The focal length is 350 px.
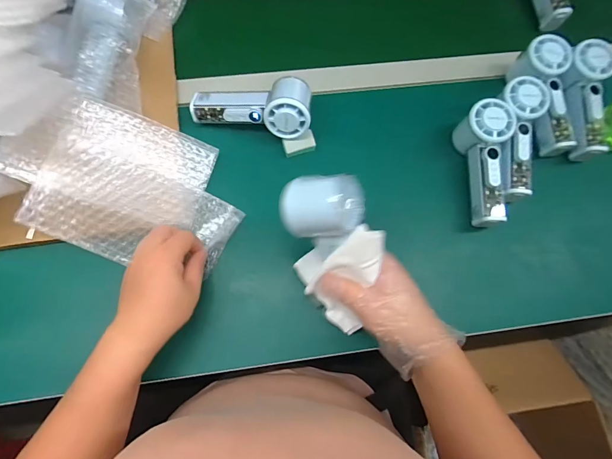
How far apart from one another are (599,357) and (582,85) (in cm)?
60.7

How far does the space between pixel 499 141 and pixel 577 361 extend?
681 mm

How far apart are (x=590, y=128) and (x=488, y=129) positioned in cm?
15.5

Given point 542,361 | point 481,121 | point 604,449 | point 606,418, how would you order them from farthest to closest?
point 542,361 > point 606,418 > point 604,449 > point 481,121

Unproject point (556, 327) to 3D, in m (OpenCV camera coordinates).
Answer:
(0.639, 0.239, 0.832)

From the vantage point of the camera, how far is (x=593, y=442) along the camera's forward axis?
69.0 centimetres

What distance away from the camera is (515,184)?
16.83 inches

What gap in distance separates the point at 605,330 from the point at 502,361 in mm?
371

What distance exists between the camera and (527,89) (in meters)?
0.433

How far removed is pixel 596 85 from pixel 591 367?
63.6 cm

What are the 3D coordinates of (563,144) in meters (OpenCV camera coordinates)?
(0.353, -0.112, 0.447)

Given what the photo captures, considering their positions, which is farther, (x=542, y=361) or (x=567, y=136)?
(x=542, y=361)

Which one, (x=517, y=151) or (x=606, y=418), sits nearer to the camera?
(x=517, y=151)

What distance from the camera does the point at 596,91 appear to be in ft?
1.479

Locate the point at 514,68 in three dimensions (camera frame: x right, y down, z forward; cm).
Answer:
(30.8, -22.5, 47.8)

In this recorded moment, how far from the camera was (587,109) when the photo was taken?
17.45 inches

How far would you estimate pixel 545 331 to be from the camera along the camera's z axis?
863 millimetres

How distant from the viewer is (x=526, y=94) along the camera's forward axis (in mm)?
430

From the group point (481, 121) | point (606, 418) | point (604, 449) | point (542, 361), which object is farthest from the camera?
point (542, 361)

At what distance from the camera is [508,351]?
3.273 feet

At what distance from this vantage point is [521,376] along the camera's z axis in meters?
0.968

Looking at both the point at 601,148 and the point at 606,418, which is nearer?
the point at 601,148

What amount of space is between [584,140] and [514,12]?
294 mm
